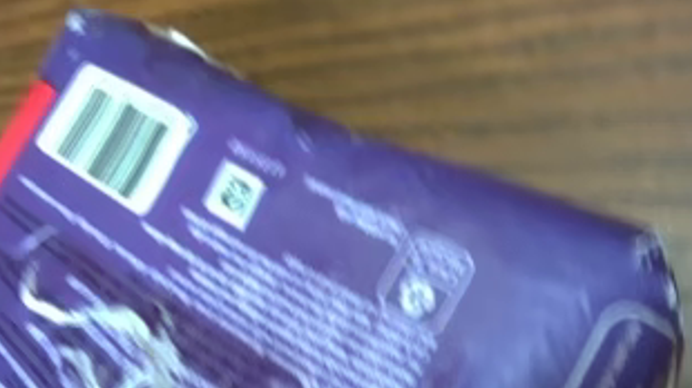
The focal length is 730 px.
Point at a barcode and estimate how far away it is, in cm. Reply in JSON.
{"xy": [114, 134], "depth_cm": 13.2}
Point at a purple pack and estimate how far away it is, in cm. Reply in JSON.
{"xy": [298, 351], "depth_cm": 10.5}
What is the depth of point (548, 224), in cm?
10.0
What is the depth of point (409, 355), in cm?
9.9
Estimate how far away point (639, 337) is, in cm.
9.4
